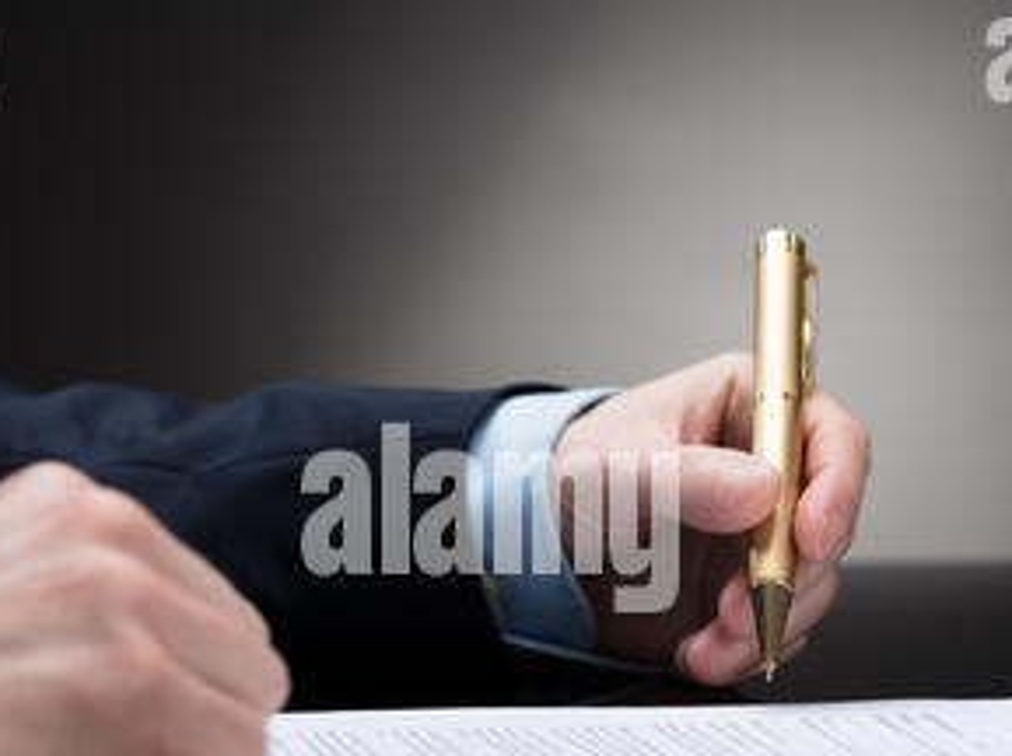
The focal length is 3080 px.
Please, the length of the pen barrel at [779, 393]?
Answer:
It measures roughly 4.1 inches.
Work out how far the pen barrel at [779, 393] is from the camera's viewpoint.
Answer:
Roughly 35.3 inches from the viewpoint.
